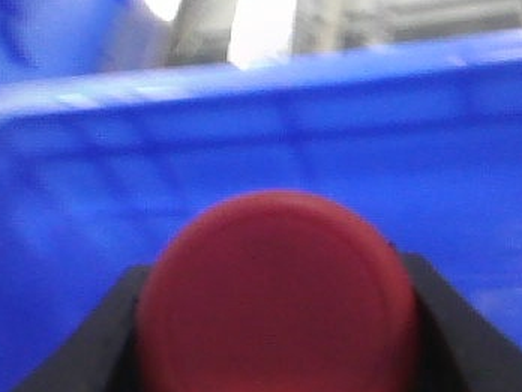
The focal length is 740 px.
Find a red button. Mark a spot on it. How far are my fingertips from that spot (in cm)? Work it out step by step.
Where the fingertips would meet: at (278, 314), depth ≈ 11.7 cm
Red button: at (279, 338), depth ≈ 9.3 cm
Forward = object depth - fingertip depth = 9.3 - 11.7 = -2.4 cm
Right of the fingertips ≈ 0.0 cm
Down from the fingertips ≈ -0.4 cm
Straight-line distance = sqrt(forward^2 + right^2 + down^2) = sqrt((-2.4)^2 + 0.0^2 + (-0.4)^2) = 2.4 cm
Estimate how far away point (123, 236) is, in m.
0.379
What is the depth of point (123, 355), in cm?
8.7
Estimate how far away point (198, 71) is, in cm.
30.2
